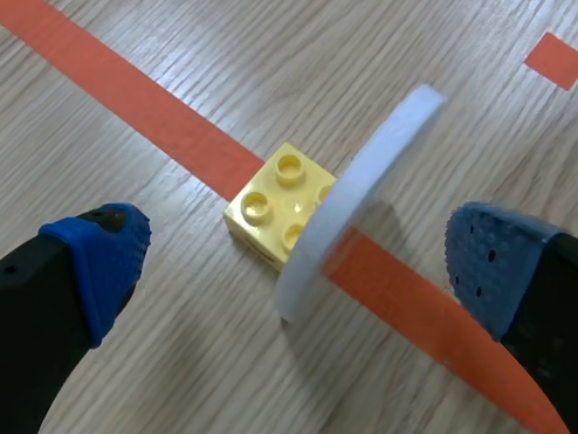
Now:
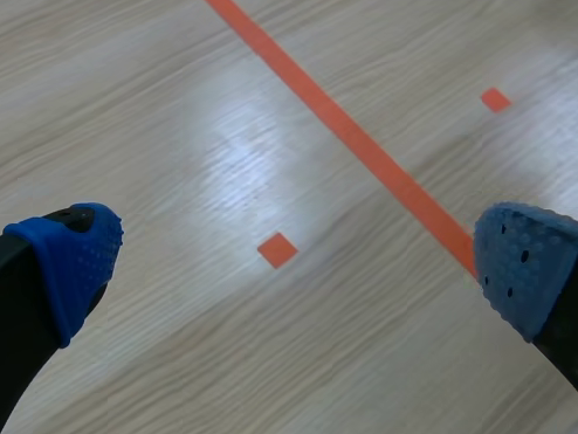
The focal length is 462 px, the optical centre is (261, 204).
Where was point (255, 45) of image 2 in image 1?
[54, 65]
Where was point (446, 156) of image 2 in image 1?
hidden
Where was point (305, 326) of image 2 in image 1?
out of view
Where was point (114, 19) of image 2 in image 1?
out of view
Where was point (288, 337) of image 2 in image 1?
out of view
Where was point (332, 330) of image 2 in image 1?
out of view
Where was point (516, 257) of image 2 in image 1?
on the gripper
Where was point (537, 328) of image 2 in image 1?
on the gripper
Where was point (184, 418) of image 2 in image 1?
out of view
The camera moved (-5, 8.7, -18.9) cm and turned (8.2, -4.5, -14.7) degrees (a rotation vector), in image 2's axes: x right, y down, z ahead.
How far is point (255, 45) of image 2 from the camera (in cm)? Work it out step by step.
In image 1: (54, 65)
Lens distortion: small
With the camera's turn undone = (54, 65) rotated by (-8.2, 4.5, 14.7) degrees = (133, 97)
Shift in x = 133 - 255 = -122 px
Pixels from centre = 133 - 261 = -128 px
Depth = (focal length * move right - pixels from centre * move ahead) / shift = (462 * (-5) - (-128) * (-18.9)) / (-122) = (-2310 - 2419.2) / (-122) = -4729.2 / (-122) = 38.8 cm
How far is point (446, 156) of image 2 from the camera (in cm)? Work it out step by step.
In image 1: hidden, so can't triangulate
Depth by eye: about 34.0 cm
